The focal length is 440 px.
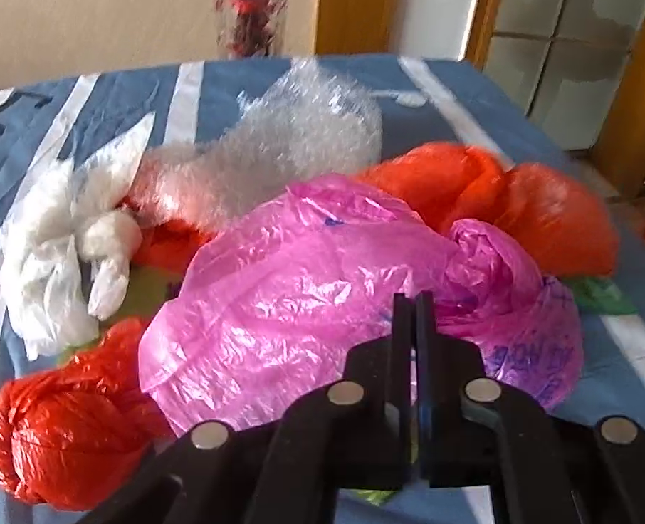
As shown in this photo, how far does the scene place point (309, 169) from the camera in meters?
0.30

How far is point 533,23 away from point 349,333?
1.46 metres

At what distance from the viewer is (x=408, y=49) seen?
88.1 centimetres

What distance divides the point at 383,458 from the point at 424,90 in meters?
0.43

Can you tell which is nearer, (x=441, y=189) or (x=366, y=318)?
(x=366, y=318)

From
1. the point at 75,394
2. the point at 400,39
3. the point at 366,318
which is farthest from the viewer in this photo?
the point at 400,39

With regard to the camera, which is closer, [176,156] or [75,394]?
[75,394]

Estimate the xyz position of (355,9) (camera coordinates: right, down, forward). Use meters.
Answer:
(0.049, -0.501, 0.772)

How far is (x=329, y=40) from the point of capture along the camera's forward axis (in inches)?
32.24

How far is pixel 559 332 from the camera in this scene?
125mm

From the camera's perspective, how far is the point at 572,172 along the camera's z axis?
33.9cm

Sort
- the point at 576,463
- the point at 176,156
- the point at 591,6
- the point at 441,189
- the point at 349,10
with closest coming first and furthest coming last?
the point at 576,463 → the point at 441,189 → the point at 176,156 → the point at 349,10 → the point at 591,6

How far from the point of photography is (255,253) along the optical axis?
161 mm

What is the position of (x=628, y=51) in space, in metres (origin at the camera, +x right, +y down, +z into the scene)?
(1.199, -0.824, 1.279)

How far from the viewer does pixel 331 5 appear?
75.9cm

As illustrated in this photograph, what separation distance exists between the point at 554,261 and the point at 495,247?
7.8cm

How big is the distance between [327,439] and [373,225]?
0.10 metres

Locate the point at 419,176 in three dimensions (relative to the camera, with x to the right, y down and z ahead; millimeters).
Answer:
(49, -44, 217)

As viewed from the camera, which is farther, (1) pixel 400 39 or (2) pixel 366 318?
(1) pixel 400 39

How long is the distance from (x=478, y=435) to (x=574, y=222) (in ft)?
0.53

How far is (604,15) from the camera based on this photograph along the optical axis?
1.15m

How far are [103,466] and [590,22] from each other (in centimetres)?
171.3

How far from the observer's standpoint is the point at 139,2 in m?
0.69
